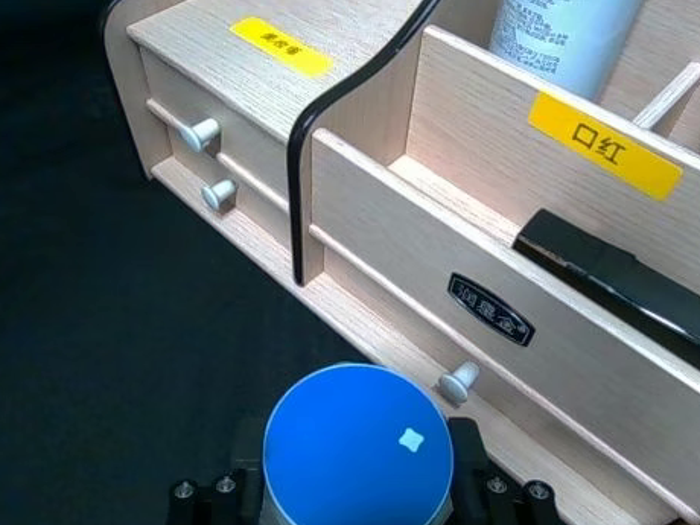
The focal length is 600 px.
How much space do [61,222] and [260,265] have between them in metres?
0.103

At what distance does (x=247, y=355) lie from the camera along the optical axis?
0.245 m

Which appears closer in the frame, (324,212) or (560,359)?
(560,359)

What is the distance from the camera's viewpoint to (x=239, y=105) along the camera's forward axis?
0.714 feet

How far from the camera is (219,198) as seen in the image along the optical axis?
0.269m

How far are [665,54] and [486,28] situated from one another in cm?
6.8

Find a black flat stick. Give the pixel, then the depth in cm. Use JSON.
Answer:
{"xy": [638, 297], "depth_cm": 19.3}

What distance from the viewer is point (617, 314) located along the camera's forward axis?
0.197 m

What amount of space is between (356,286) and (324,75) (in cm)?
8.6

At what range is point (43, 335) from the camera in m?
0.247

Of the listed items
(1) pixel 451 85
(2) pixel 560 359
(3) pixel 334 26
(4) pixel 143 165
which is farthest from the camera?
(4) pixel 143 165

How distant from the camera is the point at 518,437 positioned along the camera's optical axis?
0.223m

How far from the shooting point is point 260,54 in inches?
9.35

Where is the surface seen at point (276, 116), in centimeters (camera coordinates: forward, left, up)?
(21.4, 2.7, 5.3)

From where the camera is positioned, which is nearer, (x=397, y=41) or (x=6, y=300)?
(x=397, y=41)

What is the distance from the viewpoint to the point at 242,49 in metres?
0.239

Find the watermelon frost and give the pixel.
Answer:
[359, 455]

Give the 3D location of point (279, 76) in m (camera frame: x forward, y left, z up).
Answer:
(0.229, 0.027, 0.072)

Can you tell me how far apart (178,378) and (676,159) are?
190 millimetres
